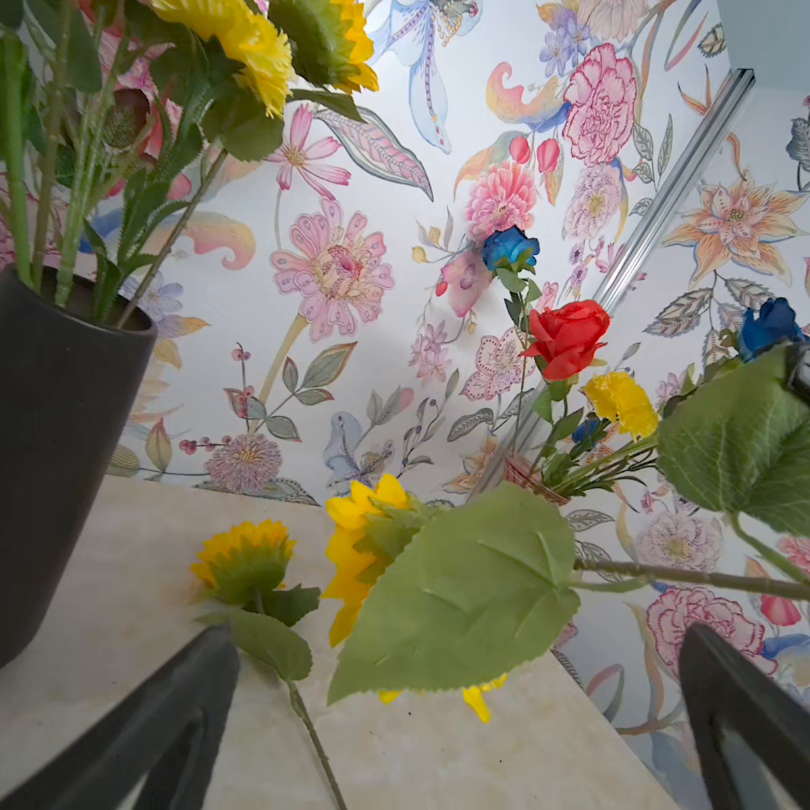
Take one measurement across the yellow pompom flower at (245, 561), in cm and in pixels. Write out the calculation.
Actual size: about 5.8 cm
Opposite edges: (229, 531), (261, 590)
Size in pixels = sqrt((261 - 229)^2 + (590 - 531)^2) = 67 px
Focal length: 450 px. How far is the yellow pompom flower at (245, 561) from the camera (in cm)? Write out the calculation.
Depth = focal length * actual size / size in pixels = 450 * 5.8 / 67 = 39.0 cm
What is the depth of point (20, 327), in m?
0.208
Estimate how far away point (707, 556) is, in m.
0.666
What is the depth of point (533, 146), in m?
0.629
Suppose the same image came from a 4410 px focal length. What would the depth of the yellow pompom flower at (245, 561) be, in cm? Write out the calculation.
Depth = focal length * actual size / size in pixels = 4410 * 5.8 / 67 = 381.8 cm
